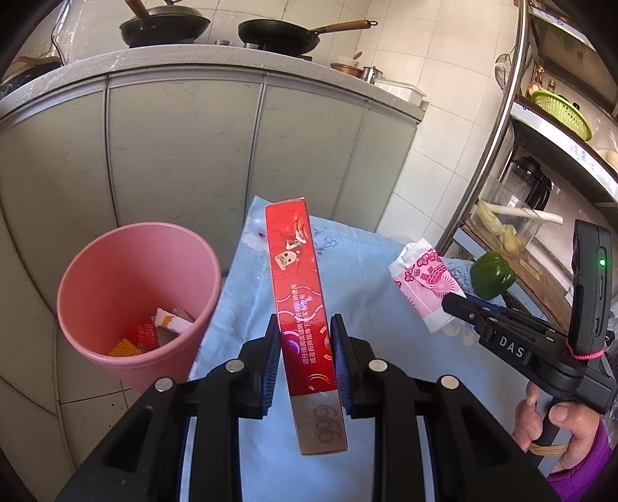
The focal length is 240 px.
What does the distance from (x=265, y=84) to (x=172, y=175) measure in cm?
33.9

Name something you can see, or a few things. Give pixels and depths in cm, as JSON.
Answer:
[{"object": "blue floral cloth", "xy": [400, 344], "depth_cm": 25.9}]

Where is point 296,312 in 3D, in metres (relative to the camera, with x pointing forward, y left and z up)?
(0.113, 0.005, -0.024)

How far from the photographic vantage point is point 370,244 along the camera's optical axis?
0.385 metres

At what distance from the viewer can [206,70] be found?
0.378m

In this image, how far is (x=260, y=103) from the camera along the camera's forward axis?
51.7 cm

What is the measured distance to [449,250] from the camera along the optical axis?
0.693 metres

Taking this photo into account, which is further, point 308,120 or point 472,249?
point 308,120

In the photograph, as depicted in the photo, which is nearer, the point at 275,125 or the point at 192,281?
the point at 192,281

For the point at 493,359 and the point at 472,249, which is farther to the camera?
the point at 472,249

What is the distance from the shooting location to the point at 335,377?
101mm

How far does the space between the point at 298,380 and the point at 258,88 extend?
64.1 cm

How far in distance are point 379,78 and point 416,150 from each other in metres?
0.417

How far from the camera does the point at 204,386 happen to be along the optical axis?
0.064 meters

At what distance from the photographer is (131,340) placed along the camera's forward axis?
0.310m

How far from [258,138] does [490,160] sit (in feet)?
2.037

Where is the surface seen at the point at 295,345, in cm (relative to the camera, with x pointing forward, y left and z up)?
(10.8, 0.6, -3.9)

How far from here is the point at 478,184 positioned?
0.470 meters
